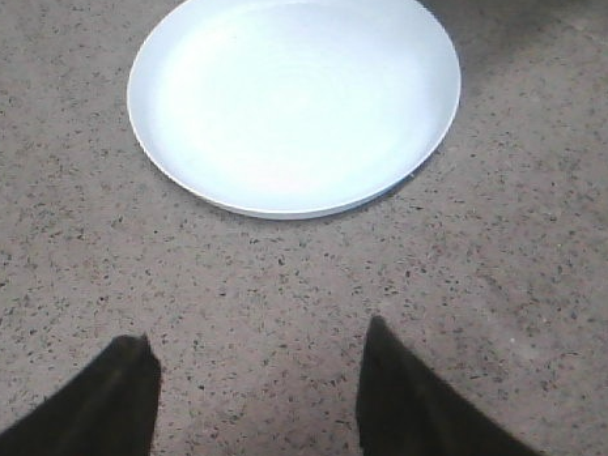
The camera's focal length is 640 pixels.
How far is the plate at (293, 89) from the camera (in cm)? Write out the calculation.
Physical size ≈ 18.2 cm
Edges: (127, 93), (459, 93)
Size in pixels = 459 - 127 = 332 px
Depth = focal length * physical size / size in pixels = 640 * 18.2 / 332 = 35.1 cm
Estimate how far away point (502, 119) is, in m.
0.353
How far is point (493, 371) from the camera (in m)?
0.281
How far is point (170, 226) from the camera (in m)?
0.336
